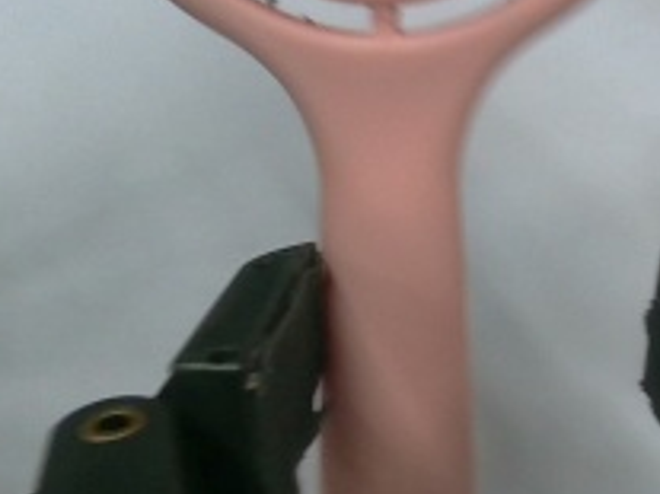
Between the brush handle at pixel (396, 409) and the surface at (581, 167), the distance is 232 mm.
Of the two, the brush handle at pixel (396, 409) and the surface at (610, 100), the farther is the surface at (610, 100).
From the viewpoint of this photo, the surface at (100, 358) is 245 mm away.
